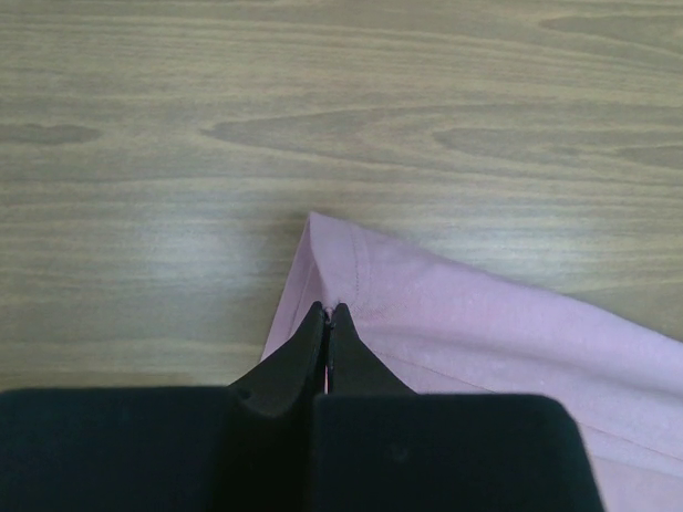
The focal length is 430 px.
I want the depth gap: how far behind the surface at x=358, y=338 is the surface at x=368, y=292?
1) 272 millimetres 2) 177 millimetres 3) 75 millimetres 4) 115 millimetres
4)
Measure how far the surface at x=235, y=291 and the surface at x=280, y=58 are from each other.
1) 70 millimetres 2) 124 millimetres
2)
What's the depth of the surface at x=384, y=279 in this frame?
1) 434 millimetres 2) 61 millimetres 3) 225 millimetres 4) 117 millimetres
3)
